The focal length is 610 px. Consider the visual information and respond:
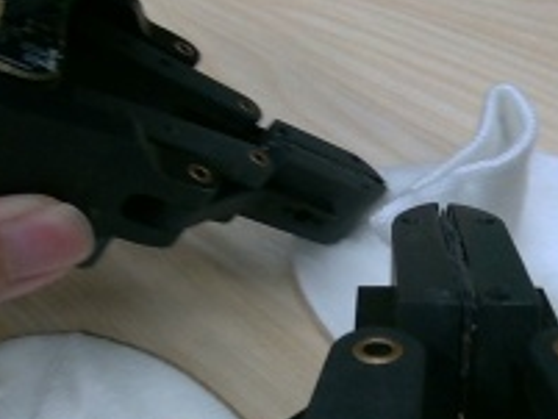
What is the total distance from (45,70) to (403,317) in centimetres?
8.5

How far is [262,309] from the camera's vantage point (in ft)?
0.607

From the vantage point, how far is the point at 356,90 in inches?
8.95

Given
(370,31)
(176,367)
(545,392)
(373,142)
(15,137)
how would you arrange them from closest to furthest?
(545,392) → (15,137) → (176,367) → (373,142) → (370,31)

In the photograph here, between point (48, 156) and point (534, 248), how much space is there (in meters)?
0.128

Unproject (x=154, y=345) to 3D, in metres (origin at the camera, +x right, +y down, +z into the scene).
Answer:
(-0.036, 0.040, 0.188)

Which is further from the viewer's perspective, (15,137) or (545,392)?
(15,137)

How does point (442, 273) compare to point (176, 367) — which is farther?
point (176, 367)

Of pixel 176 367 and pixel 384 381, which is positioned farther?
pixel 176 367

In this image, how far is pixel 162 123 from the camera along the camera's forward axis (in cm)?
13.7

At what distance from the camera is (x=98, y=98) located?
12.8 centimetres

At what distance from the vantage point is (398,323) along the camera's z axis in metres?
0.075

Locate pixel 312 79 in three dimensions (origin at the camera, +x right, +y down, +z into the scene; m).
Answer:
(0.014, -0.050, 0.236)

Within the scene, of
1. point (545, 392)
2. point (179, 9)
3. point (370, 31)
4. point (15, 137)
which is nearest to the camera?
point (545, 392)

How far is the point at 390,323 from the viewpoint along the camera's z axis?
0.081 meters

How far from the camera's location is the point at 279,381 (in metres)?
0.171

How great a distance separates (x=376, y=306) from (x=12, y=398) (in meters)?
0.143

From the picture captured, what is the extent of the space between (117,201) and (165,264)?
72 millimetres

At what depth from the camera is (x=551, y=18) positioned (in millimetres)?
226

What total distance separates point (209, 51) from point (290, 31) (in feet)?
0.112

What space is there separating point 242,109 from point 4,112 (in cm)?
6.6

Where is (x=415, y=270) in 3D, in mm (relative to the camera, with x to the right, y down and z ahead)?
(19, 8, 81)

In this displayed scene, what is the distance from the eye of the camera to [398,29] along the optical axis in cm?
24.1
